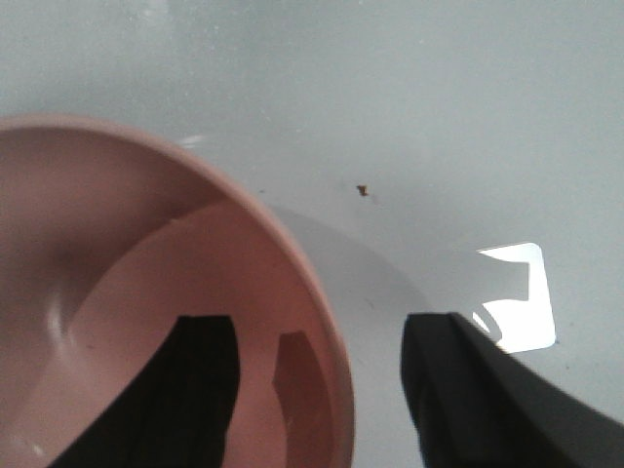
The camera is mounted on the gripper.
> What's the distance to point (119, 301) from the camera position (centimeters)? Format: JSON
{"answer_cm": 16.8}
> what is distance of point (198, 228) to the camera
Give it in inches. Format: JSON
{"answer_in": 6.4}
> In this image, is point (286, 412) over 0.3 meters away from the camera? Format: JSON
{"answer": false}
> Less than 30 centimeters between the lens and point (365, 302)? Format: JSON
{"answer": true}
